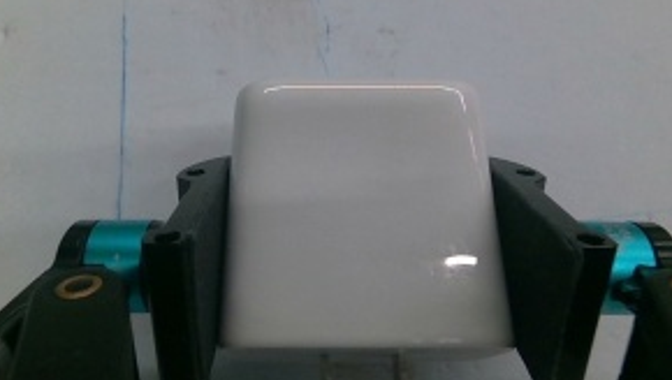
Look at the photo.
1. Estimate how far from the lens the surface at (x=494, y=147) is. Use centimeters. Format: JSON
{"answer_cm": 13.0}
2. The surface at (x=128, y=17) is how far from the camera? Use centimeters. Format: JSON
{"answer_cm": 14.1}
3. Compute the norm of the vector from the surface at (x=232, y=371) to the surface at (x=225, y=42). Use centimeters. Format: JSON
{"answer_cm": 8.7}
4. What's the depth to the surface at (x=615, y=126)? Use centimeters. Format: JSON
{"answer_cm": 13.5}
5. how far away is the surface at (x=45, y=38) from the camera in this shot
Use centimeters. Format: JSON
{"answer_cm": 13.6}
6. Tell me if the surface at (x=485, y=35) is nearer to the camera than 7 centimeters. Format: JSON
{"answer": false}
